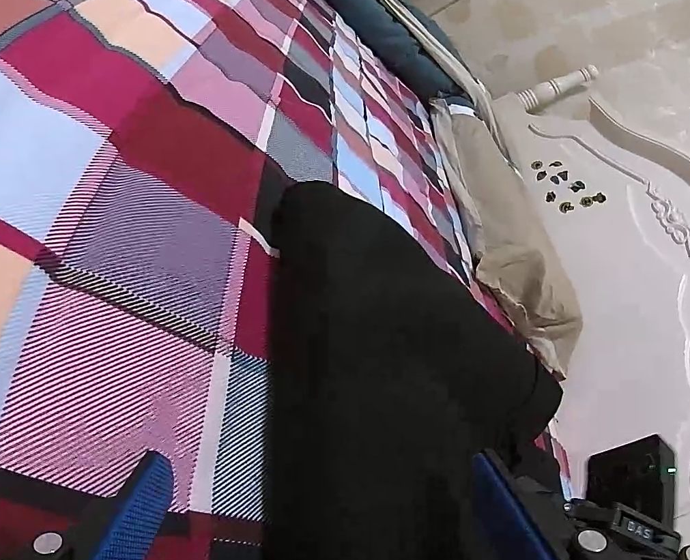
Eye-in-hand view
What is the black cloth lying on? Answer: The black cloth is lying on a checked, multicoloured bedspread.
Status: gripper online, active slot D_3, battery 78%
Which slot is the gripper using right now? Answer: The active slot is D_3.
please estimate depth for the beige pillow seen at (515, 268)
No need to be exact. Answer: Approximately 563 mm
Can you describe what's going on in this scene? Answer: A piece of black fabric is spread over a colourful plaid cover, seen at a tilt. Beyond it are a tan cloth item and a pale panel with carved decoration and a cluster of small dark marks. Blue-and-black gripper fingers show at the bottom edge, with a black device at the lower right.
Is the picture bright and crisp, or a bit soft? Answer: Fairly well lit, slightly soft
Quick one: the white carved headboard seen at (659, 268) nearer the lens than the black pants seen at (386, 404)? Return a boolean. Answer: False
